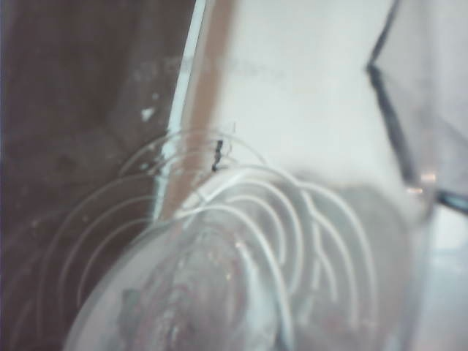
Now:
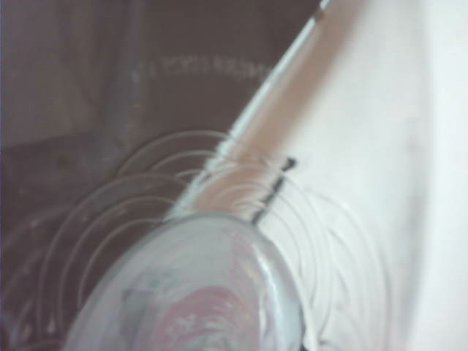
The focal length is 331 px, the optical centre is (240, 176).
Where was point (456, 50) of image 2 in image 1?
out of view
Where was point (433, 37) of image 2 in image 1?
out of view
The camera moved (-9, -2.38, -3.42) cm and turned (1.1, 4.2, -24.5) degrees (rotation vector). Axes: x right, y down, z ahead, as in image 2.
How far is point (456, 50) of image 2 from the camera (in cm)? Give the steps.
Match in image 1: out of view, so can't triangulate
Depth ≈ 34.1 cm
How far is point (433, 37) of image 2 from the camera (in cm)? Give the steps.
Match in image 1: out of view, so can't triangulate
Depth ≈ 37.4 cm
